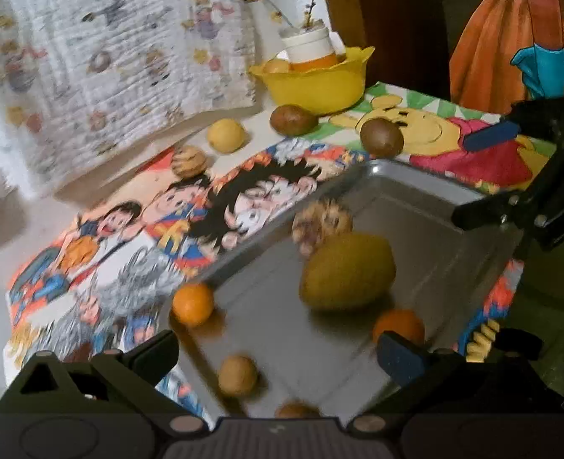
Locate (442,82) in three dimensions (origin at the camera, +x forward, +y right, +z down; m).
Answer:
(0.662, 0.408, -0.384)

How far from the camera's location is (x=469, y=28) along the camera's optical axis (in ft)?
1.644

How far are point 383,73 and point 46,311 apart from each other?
0.739 meters

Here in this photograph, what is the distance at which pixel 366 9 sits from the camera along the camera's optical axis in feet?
1.616

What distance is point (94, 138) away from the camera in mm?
386

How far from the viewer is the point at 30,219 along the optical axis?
37.7 cm

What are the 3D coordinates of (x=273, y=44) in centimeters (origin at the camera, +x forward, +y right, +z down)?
(56.1, -1.6, -37.9)

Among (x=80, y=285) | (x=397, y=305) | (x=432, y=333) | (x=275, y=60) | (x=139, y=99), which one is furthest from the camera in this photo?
(x=275, y=60)

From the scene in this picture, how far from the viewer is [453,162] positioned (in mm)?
350

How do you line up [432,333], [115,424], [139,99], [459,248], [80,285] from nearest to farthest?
[115,424]
[432,333]
[459,248]
[80,285]
[139,99]

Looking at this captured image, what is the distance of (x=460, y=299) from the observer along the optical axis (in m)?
0.208

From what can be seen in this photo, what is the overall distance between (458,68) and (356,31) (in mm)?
286

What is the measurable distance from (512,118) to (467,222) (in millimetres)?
123

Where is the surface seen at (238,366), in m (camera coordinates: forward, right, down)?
(0.189, -0.028, 0.088)

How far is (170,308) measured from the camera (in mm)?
258

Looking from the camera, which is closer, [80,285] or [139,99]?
[80,285]

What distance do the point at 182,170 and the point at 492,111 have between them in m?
0.706

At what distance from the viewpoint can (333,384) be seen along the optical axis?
0.189 metres

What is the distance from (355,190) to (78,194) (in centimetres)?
39.8

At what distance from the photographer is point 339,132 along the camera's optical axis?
467mm

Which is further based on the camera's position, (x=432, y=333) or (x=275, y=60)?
(x=275, y=60)

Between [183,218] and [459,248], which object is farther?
[183,218]

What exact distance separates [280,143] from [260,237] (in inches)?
8.95
